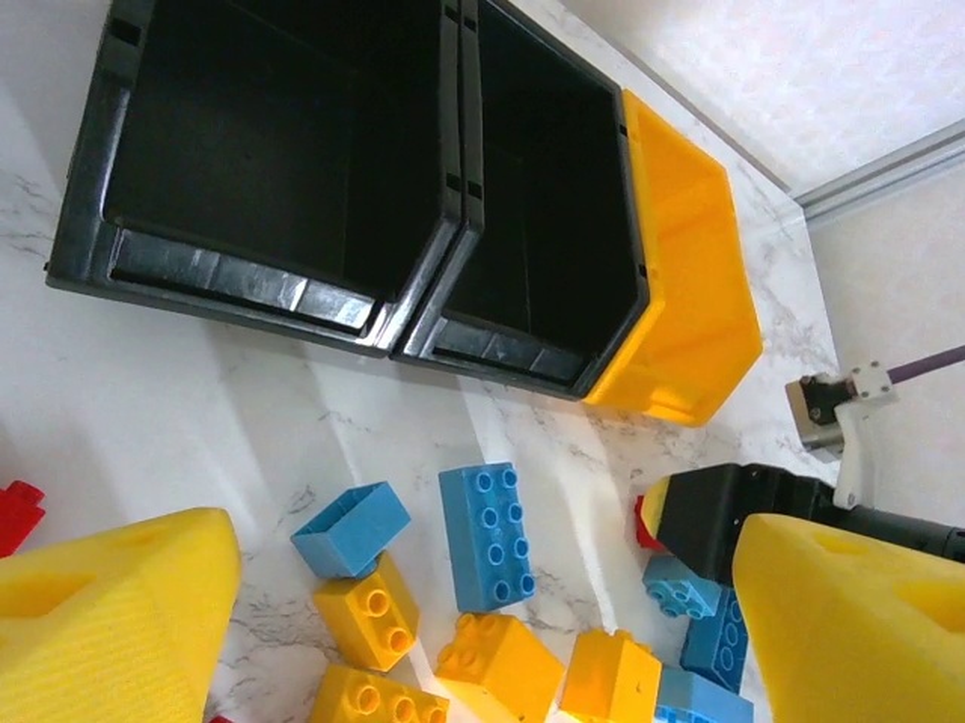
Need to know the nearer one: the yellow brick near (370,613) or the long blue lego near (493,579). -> yellow brick
